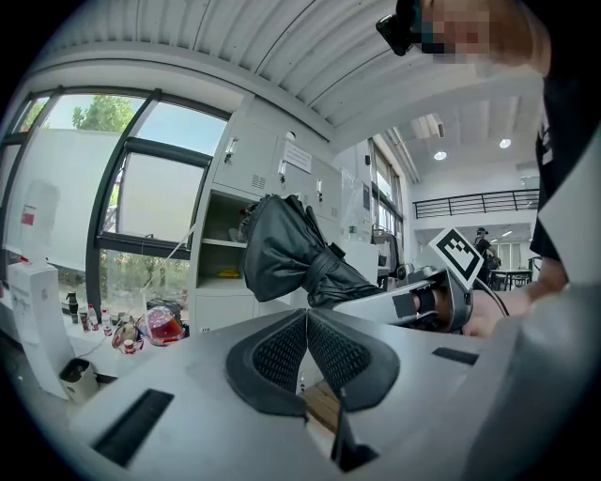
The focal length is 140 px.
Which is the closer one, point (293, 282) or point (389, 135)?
point (293, 282)

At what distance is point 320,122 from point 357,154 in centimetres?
103.9

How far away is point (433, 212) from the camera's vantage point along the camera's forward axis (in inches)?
175.80

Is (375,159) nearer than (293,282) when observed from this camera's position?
No

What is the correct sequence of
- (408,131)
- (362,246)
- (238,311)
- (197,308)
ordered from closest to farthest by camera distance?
(197,308) < (238,311) < (362,246) < (408,131)

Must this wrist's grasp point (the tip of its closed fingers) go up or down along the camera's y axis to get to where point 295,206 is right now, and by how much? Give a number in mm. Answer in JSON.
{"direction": "up", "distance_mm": 103}

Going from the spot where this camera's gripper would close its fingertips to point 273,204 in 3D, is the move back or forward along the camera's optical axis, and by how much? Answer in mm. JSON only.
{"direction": "forward", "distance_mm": 80}

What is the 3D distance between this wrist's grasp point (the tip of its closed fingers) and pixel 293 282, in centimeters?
4.9

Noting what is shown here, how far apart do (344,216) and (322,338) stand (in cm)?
111.2

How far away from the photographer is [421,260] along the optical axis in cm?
14.6

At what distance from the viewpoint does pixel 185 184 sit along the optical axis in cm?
100.6

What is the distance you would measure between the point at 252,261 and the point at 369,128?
6.498ft

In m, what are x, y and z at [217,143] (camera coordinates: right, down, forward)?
(-0.863, -0.980, 1.145)

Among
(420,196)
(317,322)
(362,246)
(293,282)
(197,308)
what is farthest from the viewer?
(420,196)

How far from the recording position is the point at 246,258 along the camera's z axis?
0.568 ft

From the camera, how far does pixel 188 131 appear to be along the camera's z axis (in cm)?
96.1

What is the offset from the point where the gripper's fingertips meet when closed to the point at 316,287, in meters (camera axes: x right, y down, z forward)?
(0.007, -0.001, 0.038)

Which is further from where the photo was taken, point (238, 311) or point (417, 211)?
point (417, 211)

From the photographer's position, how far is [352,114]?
1.390 meters

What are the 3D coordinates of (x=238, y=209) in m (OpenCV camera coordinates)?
(-0.443, -0.206, 0.913)

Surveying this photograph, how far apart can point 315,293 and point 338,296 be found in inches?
0.97

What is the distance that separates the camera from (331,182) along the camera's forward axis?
1.015 metres

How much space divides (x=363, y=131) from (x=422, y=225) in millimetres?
5350

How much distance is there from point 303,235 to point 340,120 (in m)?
2.155

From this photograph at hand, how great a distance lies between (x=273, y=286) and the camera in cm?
15.4

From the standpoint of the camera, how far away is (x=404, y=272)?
0.169 m

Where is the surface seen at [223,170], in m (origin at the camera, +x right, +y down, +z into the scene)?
(-0.358, -0.312, 0.552)
